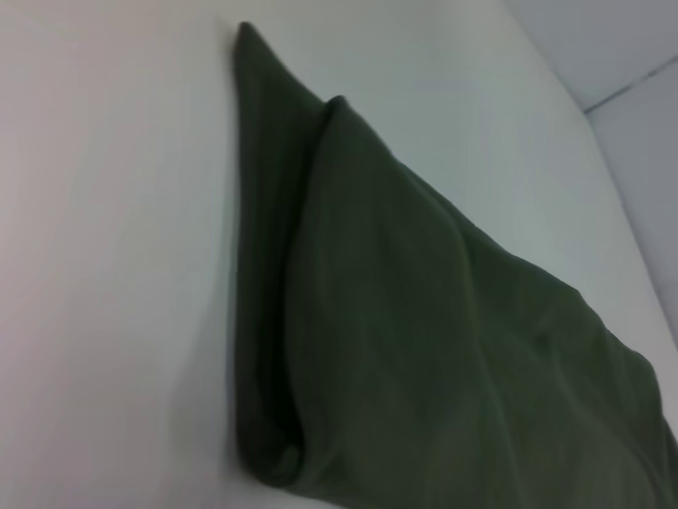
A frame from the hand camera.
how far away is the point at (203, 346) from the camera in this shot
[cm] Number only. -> 21.9
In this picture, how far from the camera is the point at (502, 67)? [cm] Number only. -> 80.0
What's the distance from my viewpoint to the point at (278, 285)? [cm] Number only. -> 25.8
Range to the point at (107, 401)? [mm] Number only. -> 183
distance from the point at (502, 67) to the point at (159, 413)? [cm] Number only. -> 71.8
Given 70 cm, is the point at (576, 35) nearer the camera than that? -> Nope.
